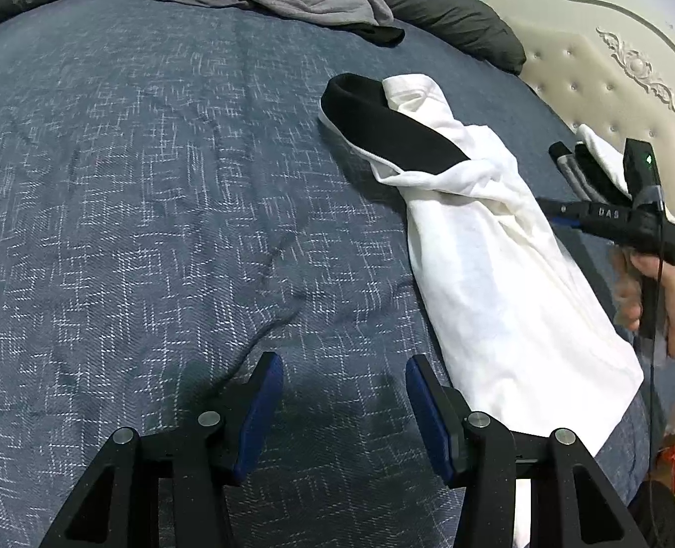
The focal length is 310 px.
Depth to the spot at (275, 458), please. Round it. Don't use digits. Answer: Eleven centimetres
The spot at (396, 239): how much farther than the spot at (236, 536)? Round it. Don't use digits. Answer: Eleven centimetres
I'd like to know which is nearer the camera: the spot at (562, 82) or the spot at (287, 517). Answer: The spot at (287, 517)
What's the z-distance of the spot at (413, 332) from the camera? Round it. Don't use digits. Answer: Seventeen centimetres
If I'm looking through this camera, how far away is the spot at (284, 153)? Round it. Don't use digits. Answer: Nineteen centimetres
